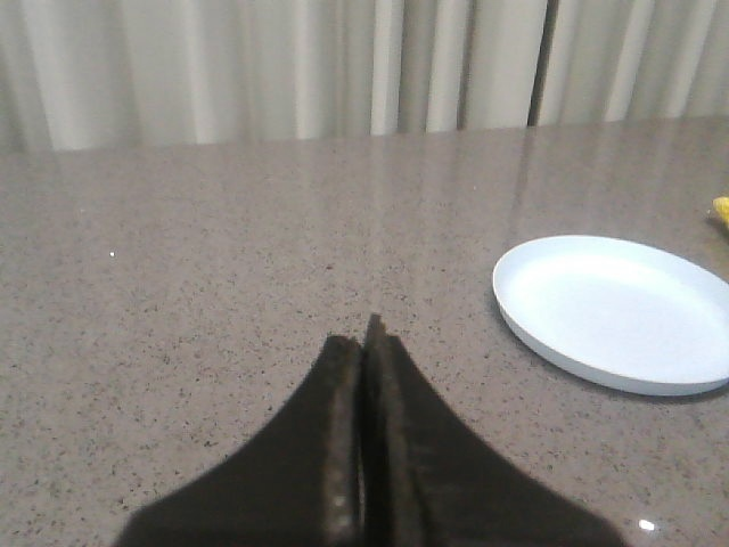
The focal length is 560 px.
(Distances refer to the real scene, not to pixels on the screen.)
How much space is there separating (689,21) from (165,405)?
0.901 meters

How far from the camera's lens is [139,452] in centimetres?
30.5

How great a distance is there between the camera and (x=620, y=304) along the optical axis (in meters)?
0.434

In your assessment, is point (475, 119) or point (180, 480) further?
point (475, 119)

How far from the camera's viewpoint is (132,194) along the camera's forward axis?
0.604 meters

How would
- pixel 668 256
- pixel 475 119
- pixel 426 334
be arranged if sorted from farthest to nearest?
pixel 475 119 → pixel 668 256 → pixel 426 334

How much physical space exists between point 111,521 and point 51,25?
58.3 cm

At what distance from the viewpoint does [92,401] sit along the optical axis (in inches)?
13.31

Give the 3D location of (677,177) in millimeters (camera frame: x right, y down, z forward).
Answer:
(374, -85, 676)

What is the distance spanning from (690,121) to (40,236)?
90.5 centimetres

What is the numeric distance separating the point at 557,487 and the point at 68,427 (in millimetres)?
270

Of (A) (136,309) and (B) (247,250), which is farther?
(B) (247,250)

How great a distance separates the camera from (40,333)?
0.394 meters

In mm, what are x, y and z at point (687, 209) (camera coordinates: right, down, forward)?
(340, -41, 596)

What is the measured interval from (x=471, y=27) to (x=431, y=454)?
31.30 inches

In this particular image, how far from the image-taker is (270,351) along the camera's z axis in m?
0.381

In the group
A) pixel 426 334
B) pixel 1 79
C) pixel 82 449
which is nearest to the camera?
pixel 82 449

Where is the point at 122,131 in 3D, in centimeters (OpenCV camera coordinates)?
(-31.6, -15.2, 73.2)

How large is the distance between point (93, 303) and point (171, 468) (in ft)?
0.597

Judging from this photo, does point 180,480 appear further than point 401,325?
No

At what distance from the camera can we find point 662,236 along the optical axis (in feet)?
1.783

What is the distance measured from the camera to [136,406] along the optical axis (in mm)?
335

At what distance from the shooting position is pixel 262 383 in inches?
13.92
